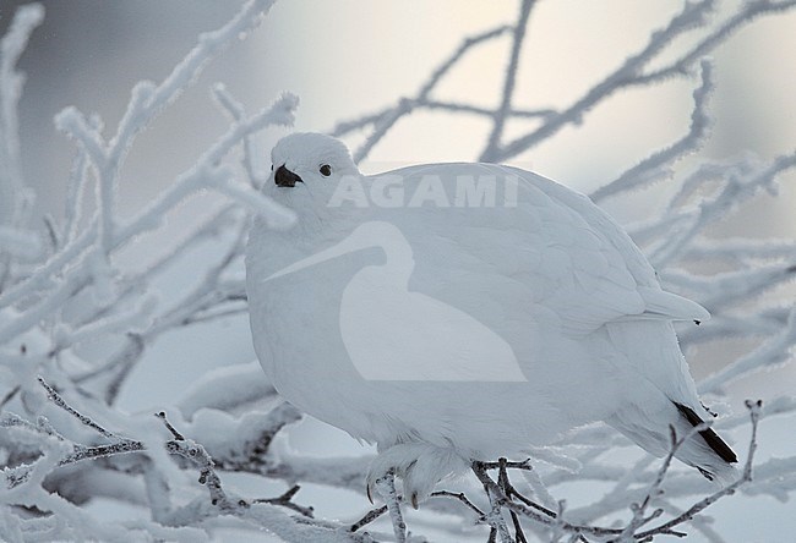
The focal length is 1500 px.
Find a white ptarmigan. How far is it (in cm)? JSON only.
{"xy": [463, 313], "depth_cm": 85.9}
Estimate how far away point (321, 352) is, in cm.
85.0
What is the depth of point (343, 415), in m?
0.869
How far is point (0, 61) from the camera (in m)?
1.052
